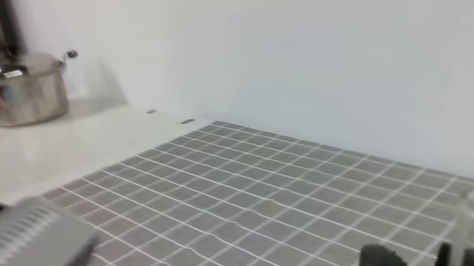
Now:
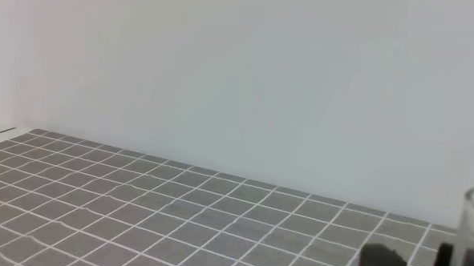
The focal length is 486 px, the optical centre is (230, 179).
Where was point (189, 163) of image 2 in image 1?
[364, 152]
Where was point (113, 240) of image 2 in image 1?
[322, 216]
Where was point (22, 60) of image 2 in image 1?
[208, 62]
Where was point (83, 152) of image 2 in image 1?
[265, 141]
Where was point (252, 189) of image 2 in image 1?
[432, 177]
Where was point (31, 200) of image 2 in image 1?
[240, 181]
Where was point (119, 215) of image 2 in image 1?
[318, 195]
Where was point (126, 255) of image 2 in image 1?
[338, 229]
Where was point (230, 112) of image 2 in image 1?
[412, 107]
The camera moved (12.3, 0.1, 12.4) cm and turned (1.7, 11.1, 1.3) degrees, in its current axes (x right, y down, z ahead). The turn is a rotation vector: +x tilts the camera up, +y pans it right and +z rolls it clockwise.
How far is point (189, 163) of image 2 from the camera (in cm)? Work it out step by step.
In image 1: (364, 152)
Lens distortion: small
Corrected for the turn = (364, 152) rotated by (-1.7, -11.1, -1.3) degrees = (266, 165)
Parallax in x = 266 − 189 = 77 px
Pixels from centre = 266 − 230 = 36 px
Depth = (focal length × move right − pixels from centre × move ahead) / parallax = (486 × 12.3 − 36 × 12.4) / 77 = (5977.8 − 446.4) / 77 = 5531.4 / 77 = 71.8 cm
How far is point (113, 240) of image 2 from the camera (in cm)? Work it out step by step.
In image 1: (322, 216)
Lens distortion: small
Corrected for the turn = (322, 216) rotated by (-1.7, -11.1, -1.3) degrees = (228, 229)
Parallax in x = 228 − 113 = 115 px
Pixels from centre = 228 − 230 = -2 px
Depth = (focal length × move right − pixels from centre × move ahead) / parallax = (486 × 12.3 − (-2) × 12.4) / 115 = (5977.8 − (-24.8)) / 115 = 6002.6 / 115 = 52.2 cm
